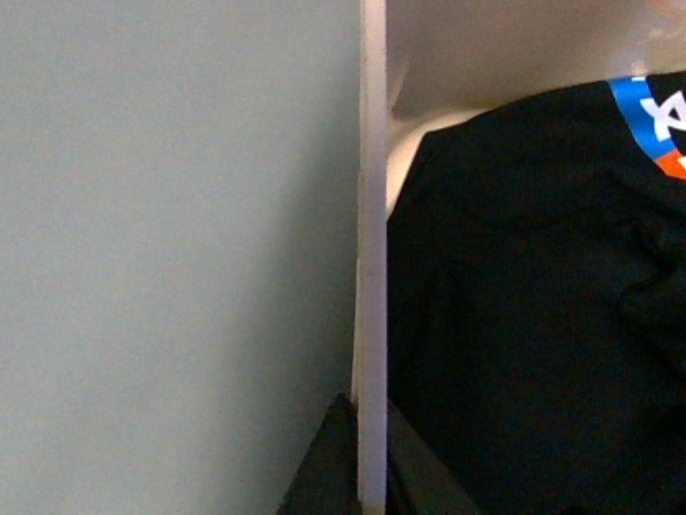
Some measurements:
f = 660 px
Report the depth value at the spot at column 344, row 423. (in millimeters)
I'd estimate 87 millimeters.

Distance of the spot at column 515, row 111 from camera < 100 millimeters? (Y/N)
N

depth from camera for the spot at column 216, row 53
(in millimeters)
Estimated at 366 millimeters.

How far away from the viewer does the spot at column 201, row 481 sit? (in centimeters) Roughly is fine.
Roughly 31 centimeters from the viewpoint.

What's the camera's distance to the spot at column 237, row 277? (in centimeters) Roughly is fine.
I'd say 33 centimeters.

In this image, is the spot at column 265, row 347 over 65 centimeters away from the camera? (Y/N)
N

